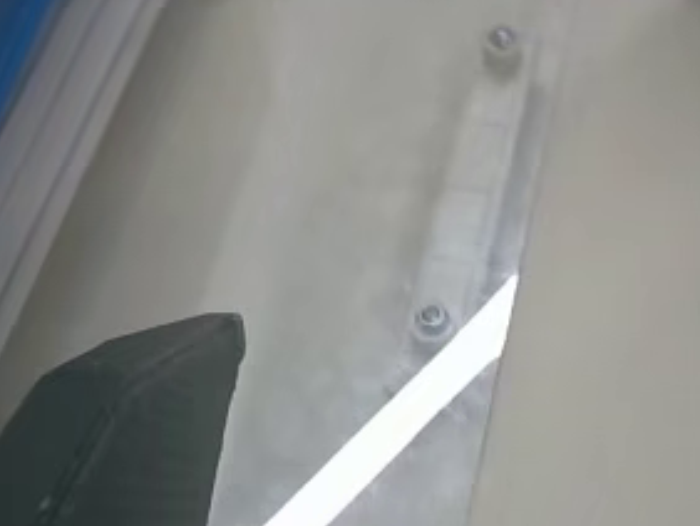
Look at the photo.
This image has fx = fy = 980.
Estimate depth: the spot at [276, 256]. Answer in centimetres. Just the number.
28.9
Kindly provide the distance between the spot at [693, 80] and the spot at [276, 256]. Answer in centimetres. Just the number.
14.3
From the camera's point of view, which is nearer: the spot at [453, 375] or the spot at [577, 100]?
spot at [453, 375]
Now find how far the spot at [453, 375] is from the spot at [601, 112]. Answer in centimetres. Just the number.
10.1
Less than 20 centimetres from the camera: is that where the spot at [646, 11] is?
nope
